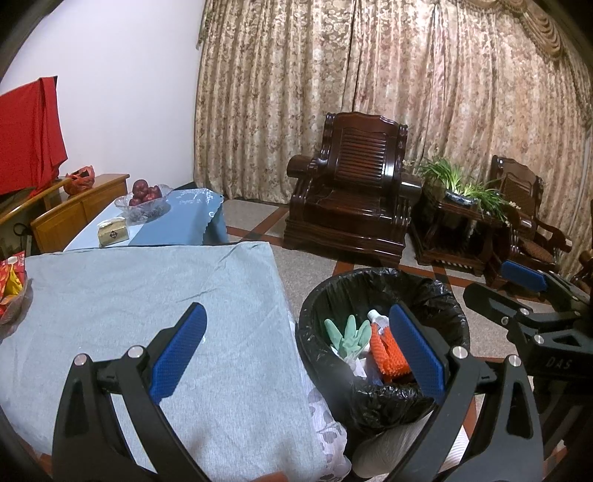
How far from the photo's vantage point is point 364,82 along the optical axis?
1.541m

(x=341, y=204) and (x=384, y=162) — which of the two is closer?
(x=341, y=204)

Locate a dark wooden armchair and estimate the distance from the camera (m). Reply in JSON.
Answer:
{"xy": [352, 193], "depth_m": 1.696}

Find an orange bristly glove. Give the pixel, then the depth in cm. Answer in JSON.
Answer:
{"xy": [389, 356], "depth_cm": 38.4}

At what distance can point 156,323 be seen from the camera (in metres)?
0.362

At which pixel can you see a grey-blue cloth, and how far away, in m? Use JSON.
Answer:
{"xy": [148, 297], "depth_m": 0.417}

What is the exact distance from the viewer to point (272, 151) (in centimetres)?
215.8

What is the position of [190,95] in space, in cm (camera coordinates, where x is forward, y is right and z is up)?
(195.5, -121.8, 167.6)

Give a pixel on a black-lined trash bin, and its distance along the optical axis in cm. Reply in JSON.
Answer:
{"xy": [441, 293], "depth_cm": 42.3}

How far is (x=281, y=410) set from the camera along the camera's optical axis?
0.809 ft

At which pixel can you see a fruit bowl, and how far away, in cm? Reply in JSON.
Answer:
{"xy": [144, 207], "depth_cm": 69.9}

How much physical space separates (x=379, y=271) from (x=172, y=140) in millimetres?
2391

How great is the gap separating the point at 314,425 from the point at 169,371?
0.273m

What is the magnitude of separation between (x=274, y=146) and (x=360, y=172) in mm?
919

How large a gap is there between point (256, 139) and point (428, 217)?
176.3 cm

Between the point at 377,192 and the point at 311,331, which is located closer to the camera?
the point at 311,331

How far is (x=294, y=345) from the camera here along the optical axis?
1.122 feet

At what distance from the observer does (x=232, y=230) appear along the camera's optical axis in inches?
69.70

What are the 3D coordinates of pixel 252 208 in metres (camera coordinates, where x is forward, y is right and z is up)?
(2.204, -0.452, 0.345)

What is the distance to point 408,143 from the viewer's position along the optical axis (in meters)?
1.706

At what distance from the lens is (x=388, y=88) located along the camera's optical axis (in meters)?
1.532

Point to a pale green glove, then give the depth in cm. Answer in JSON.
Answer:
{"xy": [348, 336], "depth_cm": 45.2}
